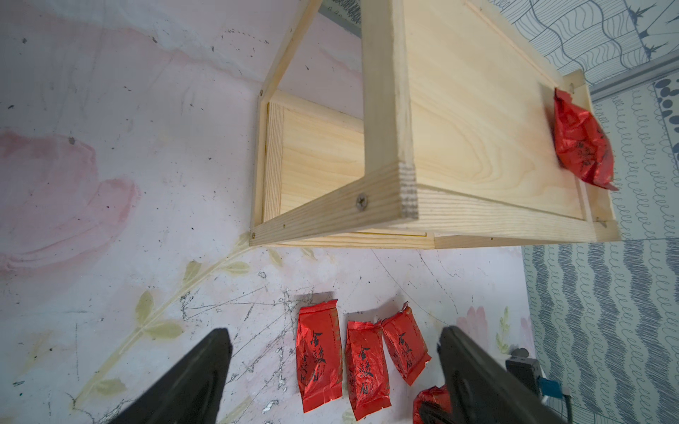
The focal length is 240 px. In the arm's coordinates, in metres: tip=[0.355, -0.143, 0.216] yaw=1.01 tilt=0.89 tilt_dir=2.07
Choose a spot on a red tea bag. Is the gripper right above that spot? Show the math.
Red tea bag: pixel (319, 345)
Where the gripper would land: (241, 301)
Gap right in the picture ≈ 0.086 m
Gap up in the picture ≈ -0.046 m
Picture right, in the arm's axes = (cos(yaw), sin(yaw)) = (cos(1.01), sin(1.01)) = (0.532, 0.847)
Picture up, in the arm's axes = (-sin(yaw), cos(yaw)) = (-0.847, 0.532)
Move = gap right × picture right + gap up × picture up = 0.086 × (0.532, 0.847) + (-0.046) × (-0.847, 0.532) = (0.085, 0.048) m
Target = tip + move = (0.355, -0.143) + (0.085, 0.048) = (0.440, -0.095) m
Length of the move = √(0.085² + 0.048²) = 0.098 m
Lined up (within 0.02 m)? 0.098 ≥ 0.02, so no
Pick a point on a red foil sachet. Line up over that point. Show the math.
Red foil sachet: pixel (581, 140)
Where the gripper would land: (241, 301)
Gap right in the picture ≈ 0.241 m
Gap up in the picture ≈ 0.136 m
Picture right, in the arm's axes = (cos(yaw), sin(yaw)) = (cos(1.01), sin(1.01)) = (0.532, 0.847)
Picture up, in the arm's axes = (-sin(yaw), cos(yaw)) = (-0.847, 0.532)
Move = gap right × picture right + gap up × picture up = 0.241 × (0.532, 0.847) + 0.136 × (-0.847, 0.532) = (0.013, 0.276) m
Target = tip + move = (0.355, -0.143) + (0.013, 0.276) = (0.368, 0.133) m
Length of the move = √(0.013² + 0.276²) = 0.276 m
Lined up before the move (within 0.02 m)? 0.276 ≥ 0.02, so no
